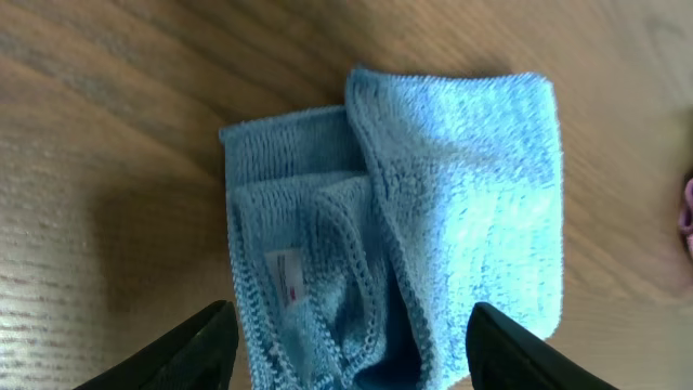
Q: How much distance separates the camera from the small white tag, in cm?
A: About 10.9 centimetres
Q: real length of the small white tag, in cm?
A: About 1.6 centimetres
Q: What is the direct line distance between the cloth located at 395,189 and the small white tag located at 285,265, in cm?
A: About 4.4 centimetres
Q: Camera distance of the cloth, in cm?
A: About 11.8 centimetres
